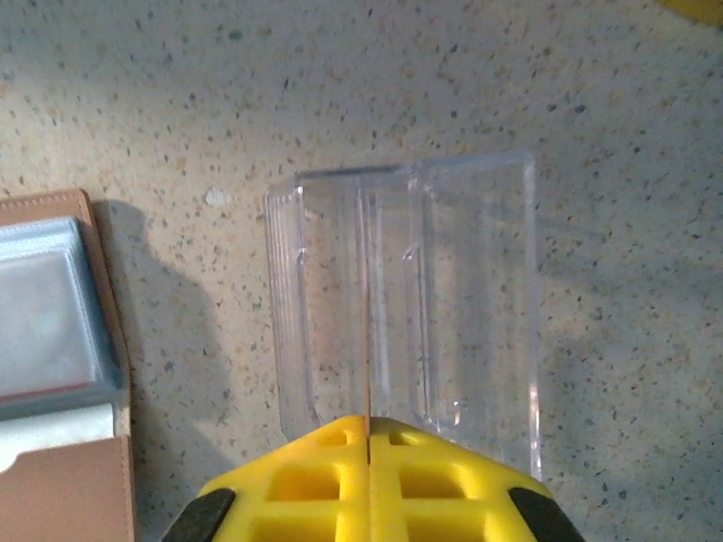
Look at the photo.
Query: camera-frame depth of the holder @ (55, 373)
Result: Maybe 0.168 m.
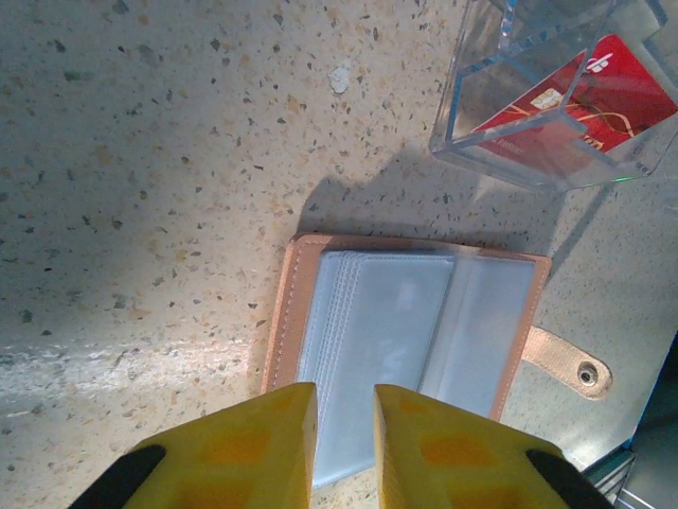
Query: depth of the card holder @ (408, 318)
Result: Maybe 0.162 m.
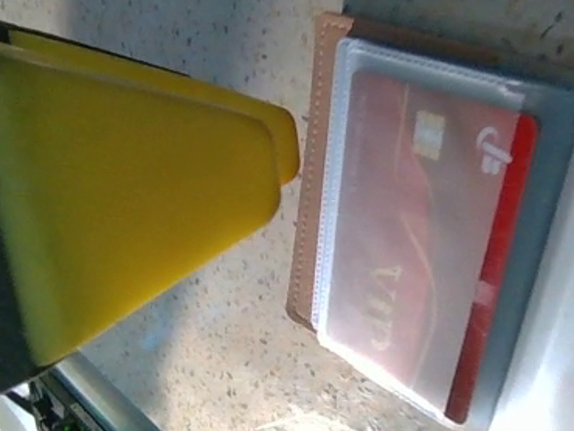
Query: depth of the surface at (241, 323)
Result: Maybe 0.259 m.
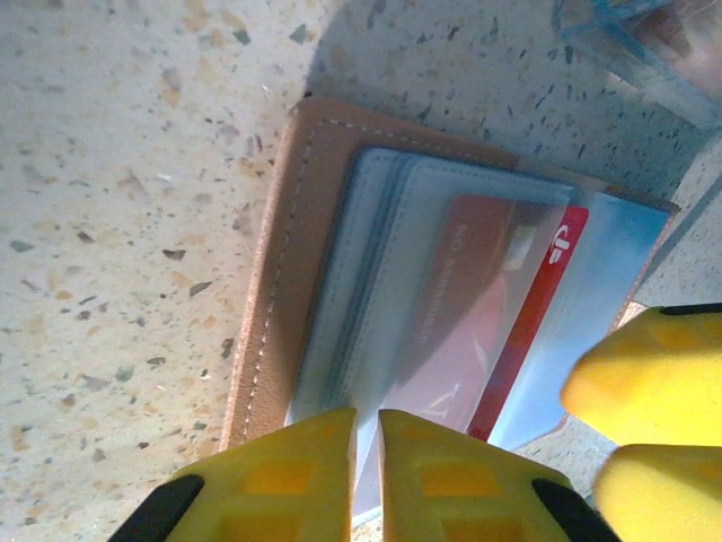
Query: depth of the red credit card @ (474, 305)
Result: Maybe 0.103 m.
